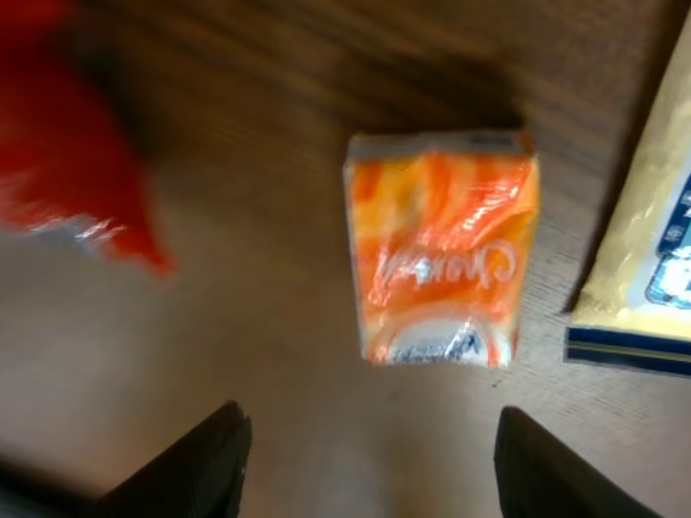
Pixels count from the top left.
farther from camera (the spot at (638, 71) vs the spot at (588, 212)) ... The spot at (588, 212).
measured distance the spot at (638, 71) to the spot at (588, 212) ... 4 centimetres.
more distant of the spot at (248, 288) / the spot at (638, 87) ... The spot at (248, 288).
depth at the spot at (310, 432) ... 24 centimetres.
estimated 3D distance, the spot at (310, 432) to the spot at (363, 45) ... 18 centimetres.
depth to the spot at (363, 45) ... 13 centimetres.
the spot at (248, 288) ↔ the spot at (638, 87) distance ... 15 centimetres.
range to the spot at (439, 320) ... 14 centimetres.
